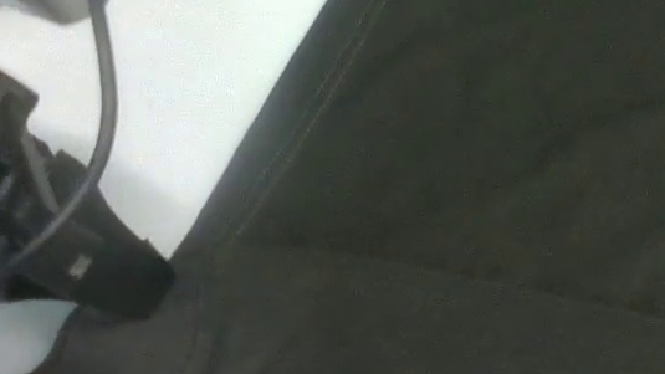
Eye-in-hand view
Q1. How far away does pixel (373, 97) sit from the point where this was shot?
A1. 0.475 m

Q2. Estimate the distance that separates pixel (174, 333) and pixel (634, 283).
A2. 0.180 m

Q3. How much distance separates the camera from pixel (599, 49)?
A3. 0.439 m

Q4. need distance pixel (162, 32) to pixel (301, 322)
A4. 0.187 m

